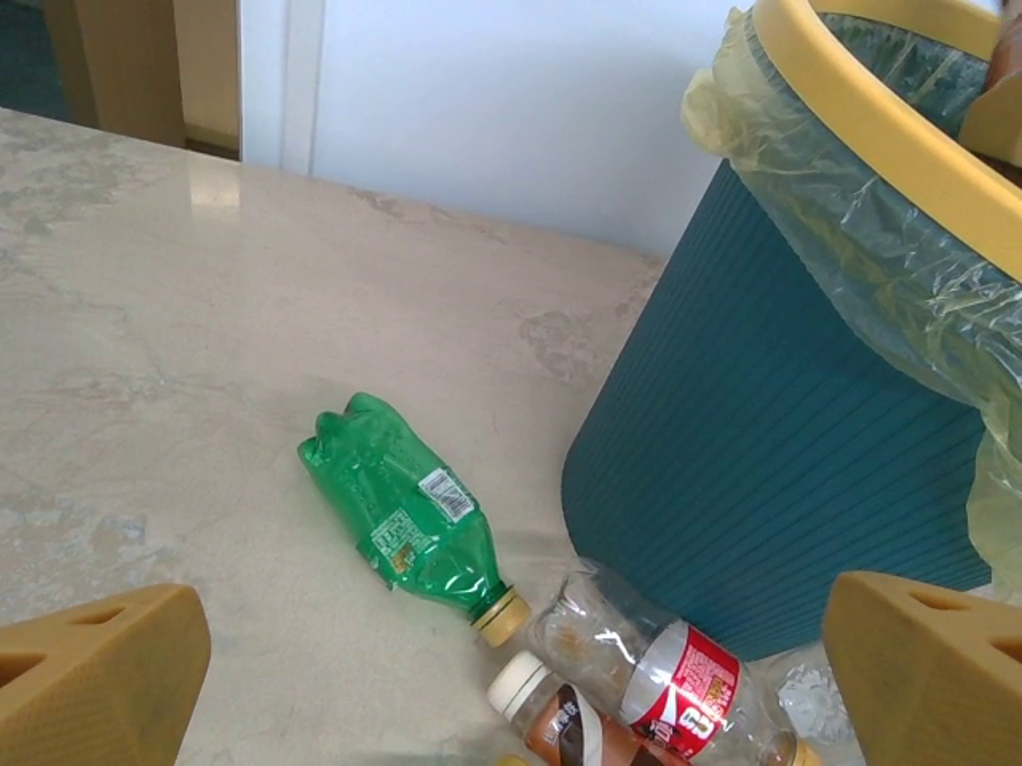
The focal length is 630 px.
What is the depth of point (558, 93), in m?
0.536
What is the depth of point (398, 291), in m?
0.501
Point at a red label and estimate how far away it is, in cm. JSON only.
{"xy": [679, 680], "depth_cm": 30.4}
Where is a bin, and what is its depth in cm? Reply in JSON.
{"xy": [864, 112], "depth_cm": 16.7}
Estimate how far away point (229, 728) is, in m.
0.287
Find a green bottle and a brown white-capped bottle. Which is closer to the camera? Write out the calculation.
Green bottle: at (400, 513), depth ≈ 34.4 cm
Brown white-capped bottle: at (551, 718), depth ≈ 29.8 cm
Depths: 29.8 < 34.4
Closer: brown white-capped bottle
